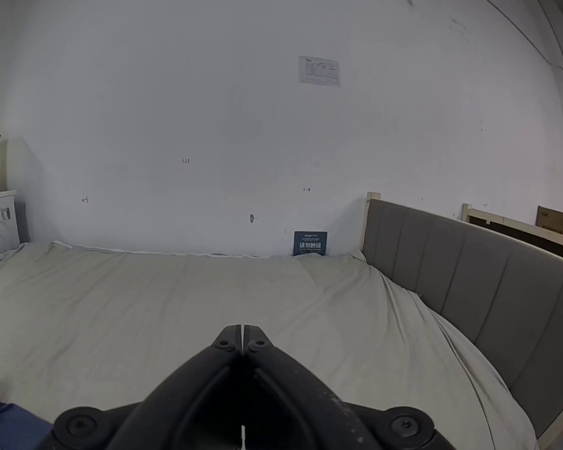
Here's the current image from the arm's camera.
<question>Report the depth value at the surface at (x=312, y=108). (Unit: cm) Just the number.</question>
<answer>109.9</answer>
<question>Camera-wise, the surface at (x=348, y=152) or the surface at (x=137, y=375), which is closer?</question>
<answer>surface at (x=137, y=375)</answer>
<question>What's the range from the camera to the surface at (x=201, y=34)? (Unit: cm) Just the number.</question>
<answer>92.5</answer>
<question>What's the depth to the surface at (x=218, y=93)? (Unit: cm) Just the number.</question>
<answer>101.8</answer>
<question>Checking: how far is the surface at (x=90, y=87) from my camera right now? (Unit: cm) Just the number.</question>
<answer>87.9</answer>
<question>distance camera the surface at (x=395, y=211)
(Unit: cm) Just the number.</question>
<answer>89.7</answer>
<question>If you stretched a string from the surface at (x=201, y=34) straight to the surface at (x=90, y=87), how long would it be? (Unit: cm) Just the number.</question>
<answer>71.0</answer>
